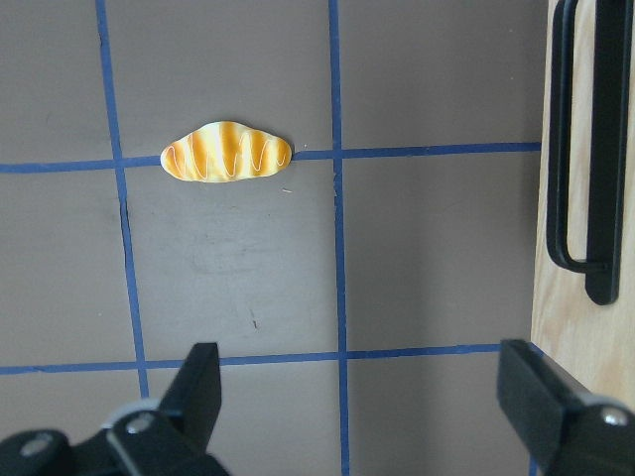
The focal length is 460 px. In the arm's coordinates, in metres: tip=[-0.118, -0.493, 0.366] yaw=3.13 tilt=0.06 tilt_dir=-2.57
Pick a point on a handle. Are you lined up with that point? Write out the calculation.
Handle: pixel (611, 121)
Where the gripper would land: (326, 214)
Gap right in the picture ≈ 0.166 m
Gap up in the picture ≈ 0.084 m
Picture right, in the arm's axes = (cos(yaw), sin(yaw)) = (cos(3.13), sin(3.13)) = (-1.000, 0.012)
Picture up, in the arm's axes = (-sin(yaw), cos(yaw)) = (-0.012, -1.000)
Move = gap right · picture right + gap up · picture up = 0.166 · (-1.000, 0.012) + 0.084 · (-0.012, -1.000) = (-0.167, -0.082) m
Target = tip + move = (-0.118, -0.493) + (-0.167, -0.082) = (-0.285, -0.575) m
Length of the move = √((-0.167)² + (-0.082)²) = 0.186 m
Lined up (within 0.02 m)? 0.186 ≥ 0.02, so no
